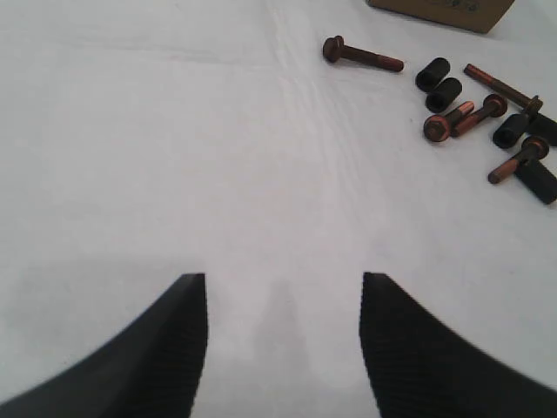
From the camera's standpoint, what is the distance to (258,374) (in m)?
0.18

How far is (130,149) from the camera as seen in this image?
0.748ft

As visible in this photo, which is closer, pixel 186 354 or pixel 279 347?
pixel 186 354

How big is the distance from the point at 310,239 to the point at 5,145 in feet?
0.52

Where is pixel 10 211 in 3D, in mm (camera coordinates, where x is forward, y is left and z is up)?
(196, 122, -9)

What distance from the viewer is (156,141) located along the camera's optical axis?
0.769 feet

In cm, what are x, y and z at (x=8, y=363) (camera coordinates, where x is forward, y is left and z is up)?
(15.9, 9.9, -6.3)

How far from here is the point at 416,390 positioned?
0.08 m

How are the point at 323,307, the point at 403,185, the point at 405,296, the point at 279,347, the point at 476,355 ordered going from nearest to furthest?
the point at 476,355 < the point at 405,296 < the point at 279,347 < the point at 323,307 < the point at 403,185

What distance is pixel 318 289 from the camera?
21.0 centimetres

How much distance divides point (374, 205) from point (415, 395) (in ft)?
0.59

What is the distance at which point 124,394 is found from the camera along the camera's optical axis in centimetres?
6.4

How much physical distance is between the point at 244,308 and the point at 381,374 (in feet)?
0.34

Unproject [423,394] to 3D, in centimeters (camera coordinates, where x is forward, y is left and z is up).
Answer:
(7.5, -2.5, -3.5)

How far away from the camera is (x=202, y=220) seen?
0.703ft

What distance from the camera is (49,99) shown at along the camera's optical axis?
0.772 ft

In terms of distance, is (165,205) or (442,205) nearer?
(165,205)

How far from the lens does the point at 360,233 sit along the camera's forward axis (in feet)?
0.79

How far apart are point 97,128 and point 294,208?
114 millimetres

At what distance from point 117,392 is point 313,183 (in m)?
0.19

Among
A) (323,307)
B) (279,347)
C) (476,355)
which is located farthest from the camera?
(323,307)

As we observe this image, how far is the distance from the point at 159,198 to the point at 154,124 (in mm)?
49
